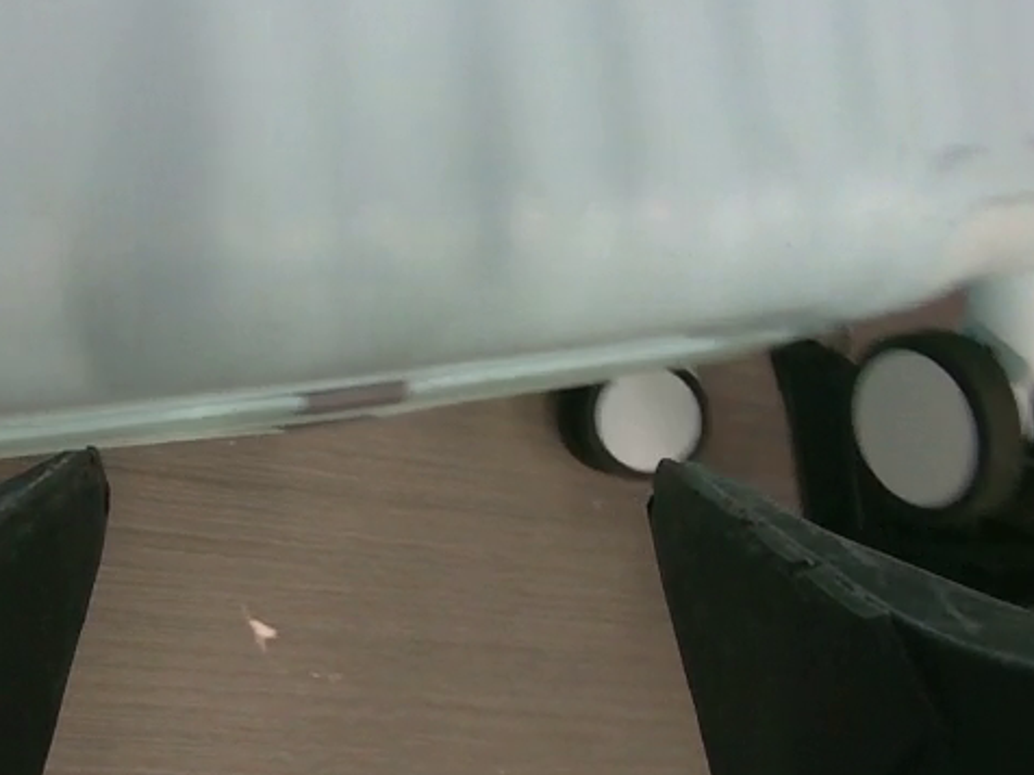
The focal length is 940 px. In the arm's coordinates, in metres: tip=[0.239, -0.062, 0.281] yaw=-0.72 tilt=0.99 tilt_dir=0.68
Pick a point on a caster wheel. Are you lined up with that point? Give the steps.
Caster wheel: pixel (939, 441)
Spot straight below the gripper: (231, 462)
Offset right in the image ≈ 0.182 m
Offset up in the image ≈ 0.007 m
Image right, in the arm's axes = (cos(yaw), sin(yaw)) = (cos(-0.72), sin(-0.72)) = (0.752, -0.659)
Image up, in the arm's axes = (-sin(yaw), cos(yaw)) = (0.659, 0.752)
Move = offset right × image right + offset up × image up = 0.182 × (0.752, -0.659) + 0.007 × (0.659, 0.752) = (0.141, -0.115) m
Goal = tip + move = (0.239, -0.062) + (0.141, -0.115) = (0.380, -0.177) m
Length of the move = √(0.141² + (-0.115)²) = 0.182 m
Lined up (within 0.02 m)? 0.182 ≥ 0.02, so no
